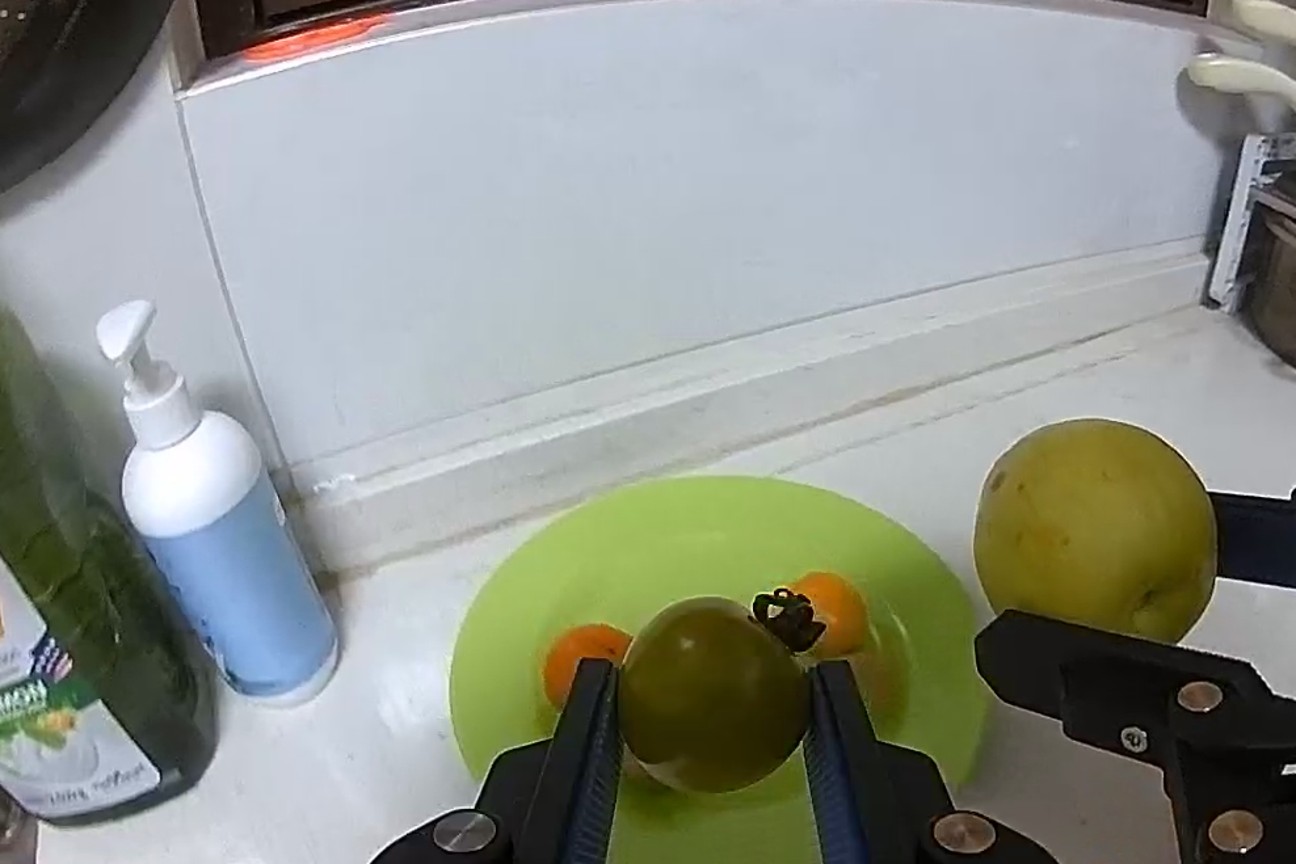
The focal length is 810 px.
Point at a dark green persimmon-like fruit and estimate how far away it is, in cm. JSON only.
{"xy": [710, 696], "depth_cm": 10.7}
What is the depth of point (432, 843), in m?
0.075
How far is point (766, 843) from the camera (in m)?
0.260
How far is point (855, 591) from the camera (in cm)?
33.2
